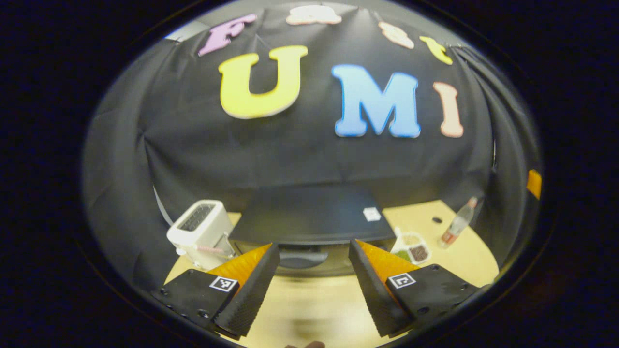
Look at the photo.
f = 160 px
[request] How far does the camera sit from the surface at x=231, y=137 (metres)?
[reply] 0.534 metres
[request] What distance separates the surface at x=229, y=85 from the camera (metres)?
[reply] 0.453 metres
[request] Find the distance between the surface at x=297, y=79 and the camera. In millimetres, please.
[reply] 459 millimetres
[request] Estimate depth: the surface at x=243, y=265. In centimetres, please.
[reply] 9.4 centimetres
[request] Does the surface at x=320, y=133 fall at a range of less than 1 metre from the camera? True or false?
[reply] true
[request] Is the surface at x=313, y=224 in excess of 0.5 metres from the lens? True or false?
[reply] false
